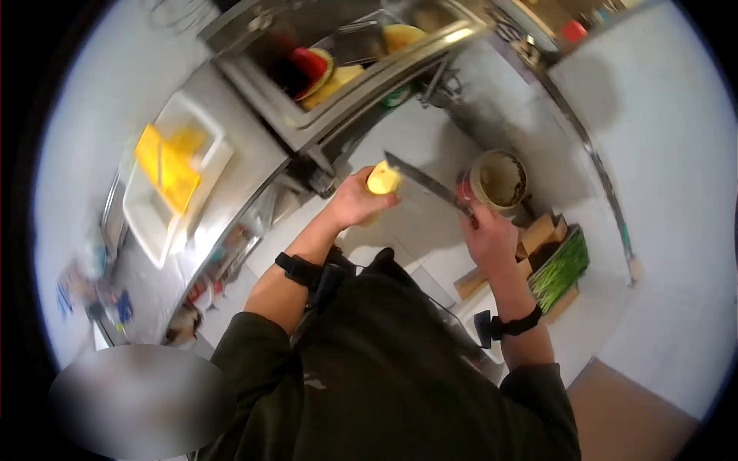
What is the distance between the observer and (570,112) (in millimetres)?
613

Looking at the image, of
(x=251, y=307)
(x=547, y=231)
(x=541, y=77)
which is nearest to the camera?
(x=251, y=307)

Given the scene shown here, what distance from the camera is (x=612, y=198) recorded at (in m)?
0.703

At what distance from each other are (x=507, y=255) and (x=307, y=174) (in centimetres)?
91.8

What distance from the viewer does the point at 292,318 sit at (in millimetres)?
299

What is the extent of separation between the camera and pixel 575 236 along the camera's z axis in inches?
40.77

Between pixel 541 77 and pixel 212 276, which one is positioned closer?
pixel 541 77

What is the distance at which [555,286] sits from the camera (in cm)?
109.1

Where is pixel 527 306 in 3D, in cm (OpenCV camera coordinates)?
(22.1, 12.5, 33.7)

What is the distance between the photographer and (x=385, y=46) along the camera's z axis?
2.297 ft

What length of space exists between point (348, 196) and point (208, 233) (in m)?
0.484

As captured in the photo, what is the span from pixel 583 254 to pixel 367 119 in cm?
148.3

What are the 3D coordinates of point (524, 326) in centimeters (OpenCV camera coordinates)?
(21.6, 15.8, 32.9)

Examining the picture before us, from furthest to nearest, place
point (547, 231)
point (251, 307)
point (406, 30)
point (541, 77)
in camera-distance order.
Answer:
1. point (547, 231)
2. point (406, 30)
3. point (541, 77)
4. point (251, 307)

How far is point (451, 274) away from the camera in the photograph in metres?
1.350

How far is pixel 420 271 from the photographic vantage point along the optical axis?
4.530ft

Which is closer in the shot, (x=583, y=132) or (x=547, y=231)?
(x=583, y=132)

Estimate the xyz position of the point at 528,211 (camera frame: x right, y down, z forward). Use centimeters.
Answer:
(90.8, -13.9, 141.3)

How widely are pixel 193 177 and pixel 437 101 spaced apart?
1316 millimetres

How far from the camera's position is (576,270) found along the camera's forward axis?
1079mm

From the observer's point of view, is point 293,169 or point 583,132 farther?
point 293,169

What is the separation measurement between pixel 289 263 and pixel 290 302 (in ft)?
0.189

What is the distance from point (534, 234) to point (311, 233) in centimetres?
109.7
